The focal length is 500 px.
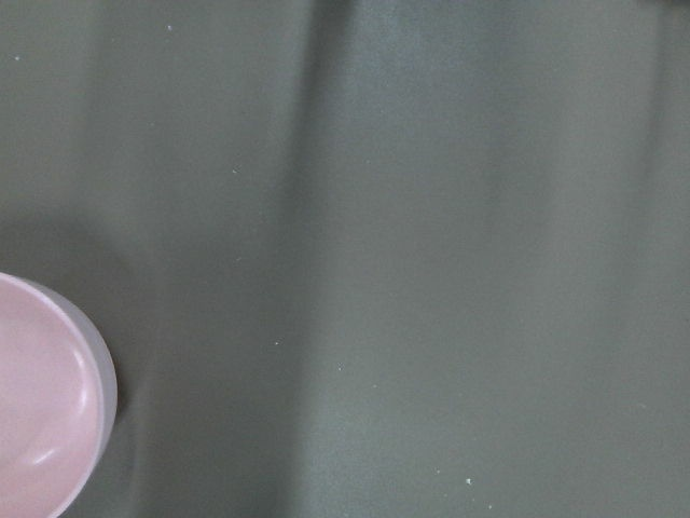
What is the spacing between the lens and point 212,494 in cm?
29.1

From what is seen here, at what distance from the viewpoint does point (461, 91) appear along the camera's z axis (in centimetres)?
28.8

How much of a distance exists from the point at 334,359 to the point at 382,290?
0.05 meters

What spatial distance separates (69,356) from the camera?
28.6 centimetres

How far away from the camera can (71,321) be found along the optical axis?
0.786ft

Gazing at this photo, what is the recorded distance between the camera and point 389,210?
0.29m

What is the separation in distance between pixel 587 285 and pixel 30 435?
0.33 m

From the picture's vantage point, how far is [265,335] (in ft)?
0.95

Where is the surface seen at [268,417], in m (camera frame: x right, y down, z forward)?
(-0.045, 0.093, 0.290)

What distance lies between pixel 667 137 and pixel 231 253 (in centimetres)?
26.1

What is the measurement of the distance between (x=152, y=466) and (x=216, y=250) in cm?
13.2

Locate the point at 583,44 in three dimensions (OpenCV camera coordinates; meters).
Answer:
(0.137, -0.122, 0.287)

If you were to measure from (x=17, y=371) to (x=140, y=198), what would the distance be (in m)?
0.12

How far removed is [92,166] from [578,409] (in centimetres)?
31.6

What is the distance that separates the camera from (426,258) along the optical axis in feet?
0.95

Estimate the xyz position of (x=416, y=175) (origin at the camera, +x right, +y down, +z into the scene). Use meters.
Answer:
(0.041, -0.047, 0.288)

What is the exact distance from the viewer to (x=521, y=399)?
29.0cm

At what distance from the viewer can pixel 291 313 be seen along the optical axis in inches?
11.41
